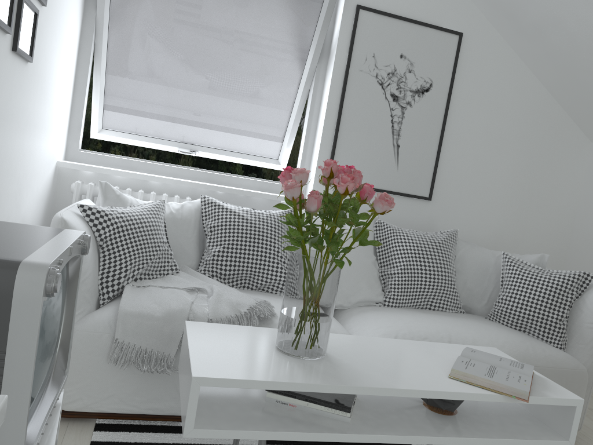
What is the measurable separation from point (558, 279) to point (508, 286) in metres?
0.24

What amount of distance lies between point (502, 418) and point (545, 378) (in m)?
0.21

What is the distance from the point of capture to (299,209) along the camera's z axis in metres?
1.51

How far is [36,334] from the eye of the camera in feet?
2.51

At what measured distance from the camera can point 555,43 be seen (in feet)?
9.95

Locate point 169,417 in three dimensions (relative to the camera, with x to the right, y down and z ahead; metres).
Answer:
(-0.50, 0.76, 2.01)

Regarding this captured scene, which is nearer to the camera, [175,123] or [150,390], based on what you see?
[150,390]

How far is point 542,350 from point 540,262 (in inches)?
23.1

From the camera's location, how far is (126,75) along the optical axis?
3.10 m

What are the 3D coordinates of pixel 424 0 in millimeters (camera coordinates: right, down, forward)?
(784, -1364, 3154)

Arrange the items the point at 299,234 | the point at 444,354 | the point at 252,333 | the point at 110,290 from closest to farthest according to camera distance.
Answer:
1. the point at 299,234
2. the point at 252,333
3. the point at 444,354
4. the point at 110,290

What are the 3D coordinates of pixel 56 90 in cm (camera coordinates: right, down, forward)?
(-114, -63, 245)

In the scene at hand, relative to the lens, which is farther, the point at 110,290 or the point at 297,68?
the point at 297,68

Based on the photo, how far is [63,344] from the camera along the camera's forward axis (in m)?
1.15

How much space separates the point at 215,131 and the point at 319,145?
2.43 ft

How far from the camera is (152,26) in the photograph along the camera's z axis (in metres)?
2.95

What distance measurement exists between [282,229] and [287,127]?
1045mm

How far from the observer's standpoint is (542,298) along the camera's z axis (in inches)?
103

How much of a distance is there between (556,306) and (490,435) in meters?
1.29

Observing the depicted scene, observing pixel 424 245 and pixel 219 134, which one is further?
pixel 219 134

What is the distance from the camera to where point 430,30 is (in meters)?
3.18

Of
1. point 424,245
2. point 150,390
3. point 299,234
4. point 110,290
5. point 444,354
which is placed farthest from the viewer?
point 424,245

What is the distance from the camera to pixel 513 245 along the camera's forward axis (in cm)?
354
